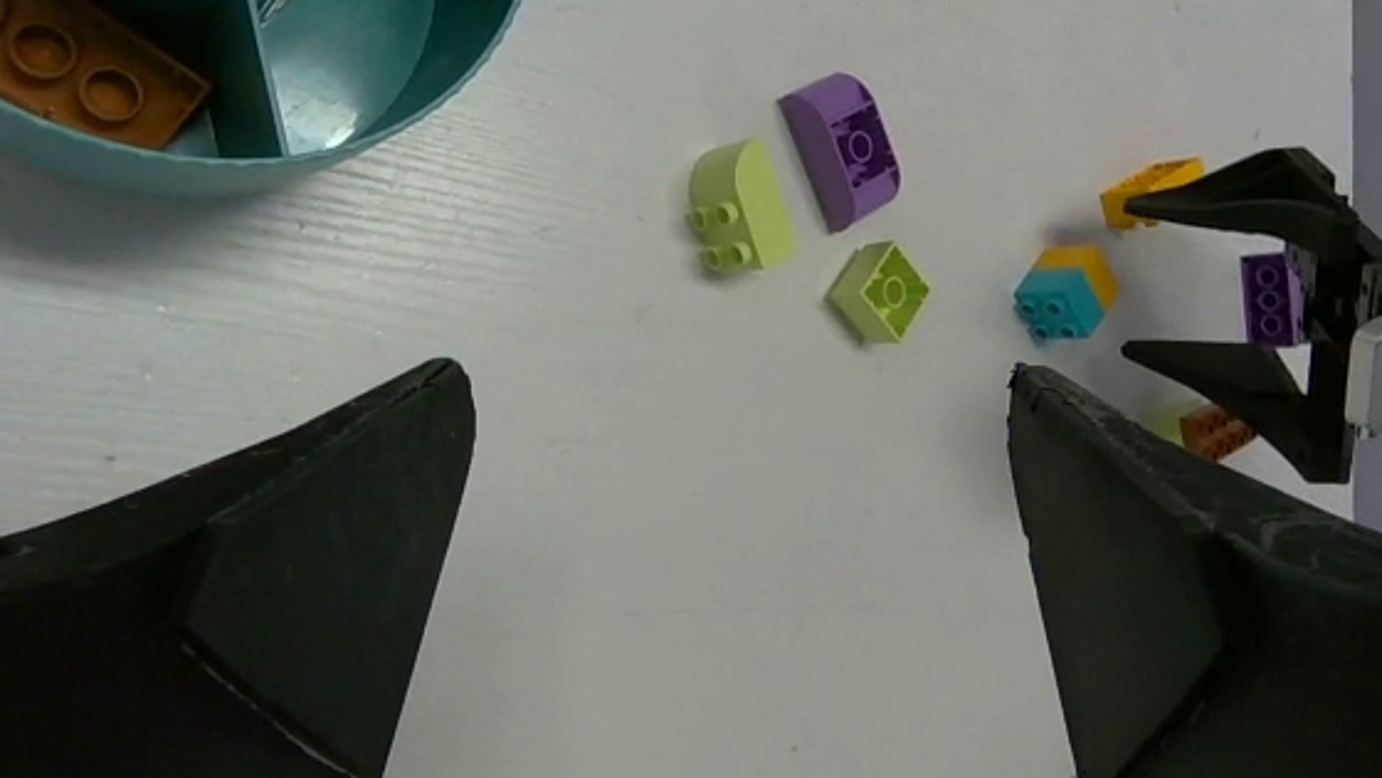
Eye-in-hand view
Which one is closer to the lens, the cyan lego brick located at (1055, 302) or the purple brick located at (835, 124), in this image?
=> Closer: the purple brick
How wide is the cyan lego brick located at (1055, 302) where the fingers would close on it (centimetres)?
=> I'd say 4.0cm.
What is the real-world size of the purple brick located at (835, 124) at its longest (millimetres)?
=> Probably 60mm.
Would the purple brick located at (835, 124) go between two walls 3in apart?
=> Yes
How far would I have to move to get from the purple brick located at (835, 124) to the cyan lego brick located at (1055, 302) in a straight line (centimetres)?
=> Looks like 16.1cm.
